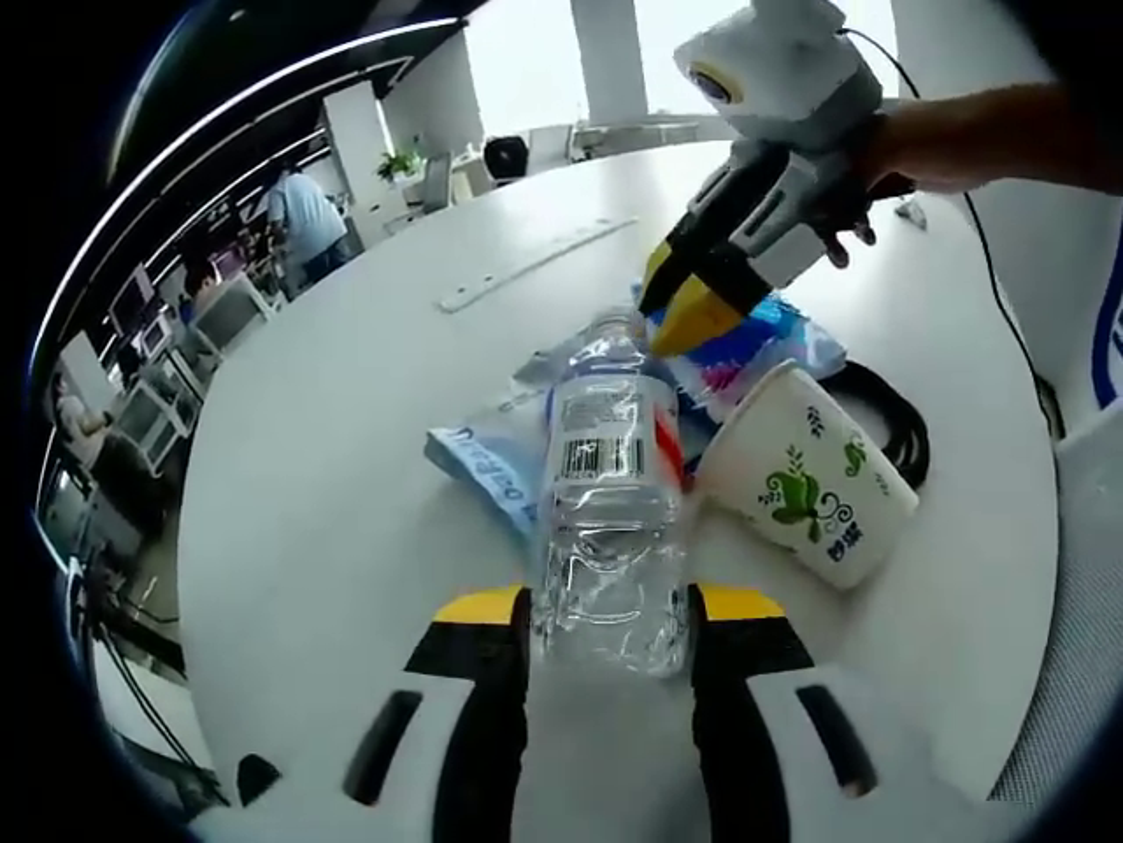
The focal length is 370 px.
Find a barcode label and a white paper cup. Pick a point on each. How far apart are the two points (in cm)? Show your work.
Barcode label: at (586, 457), depth ≈ 12.7 cm
White paper cup: at (790, 461), depth ≈ 12.1 cm
Gap across the image ≈ 7.3 cm
Depth gap = 12.7 - 12.1 = 0.6 cm
Total distance = sqrt(gap across the image^2 + depth gap^2) = sqrt(7.3^2 + 0.6^2) = 7.3 cm
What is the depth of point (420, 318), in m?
0.35
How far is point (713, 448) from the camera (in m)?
0.14
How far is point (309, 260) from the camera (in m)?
1.58
